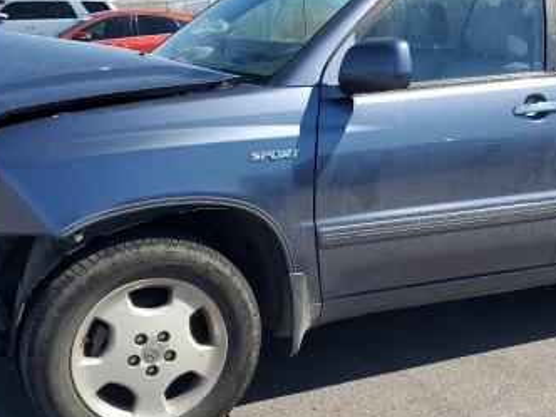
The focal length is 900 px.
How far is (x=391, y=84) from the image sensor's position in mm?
3343

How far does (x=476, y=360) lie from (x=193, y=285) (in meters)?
1.56

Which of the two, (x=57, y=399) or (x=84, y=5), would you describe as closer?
(x=57, y=399)

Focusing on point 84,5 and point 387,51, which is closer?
point 387,51

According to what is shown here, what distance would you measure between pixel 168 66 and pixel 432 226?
1239 millimetres

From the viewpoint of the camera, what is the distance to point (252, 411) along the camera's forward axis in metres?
3.73

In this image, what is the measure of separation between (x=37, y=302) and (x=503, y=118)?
1.96 meters

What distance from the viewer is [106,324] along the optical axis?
10.6ft

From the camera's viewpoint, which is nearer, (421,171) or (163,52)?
(421,171)

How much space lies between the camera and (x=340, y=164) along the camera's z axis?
11.2 ft

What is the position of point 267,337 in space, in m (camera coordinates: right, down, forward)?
(-0.05, 0.63, 4.42)

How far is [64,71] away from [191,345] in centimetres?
114

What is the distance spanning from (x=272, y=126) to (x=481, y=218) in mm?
1014

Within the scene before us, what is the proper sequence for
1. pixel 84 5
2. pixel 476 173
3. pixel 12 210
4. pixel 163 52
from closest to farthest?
1. pixel 12 210
2. pixel 476 173
3. pixel 163 52
4. pixel 84 5

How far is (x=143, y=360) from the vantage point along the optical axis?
328 cm

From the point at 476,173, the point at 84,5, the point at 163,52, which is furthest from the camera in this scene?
the point at 84,5

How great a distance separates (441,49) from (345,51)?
0.48 metres

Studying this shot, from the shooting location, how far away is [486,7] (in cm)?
383

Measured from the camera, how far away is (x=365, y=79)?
3.32 meters

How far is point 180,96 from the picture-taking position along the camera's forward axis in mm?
3311

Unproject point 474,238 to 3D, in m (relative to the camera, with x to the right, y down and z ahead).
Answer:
(0.83, 0.13, 3.74)

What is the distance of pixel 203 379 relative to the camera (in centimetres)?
340

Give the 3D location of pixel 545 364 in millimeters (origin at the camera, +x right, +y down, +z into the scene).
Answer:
(1239, 724, 4105)
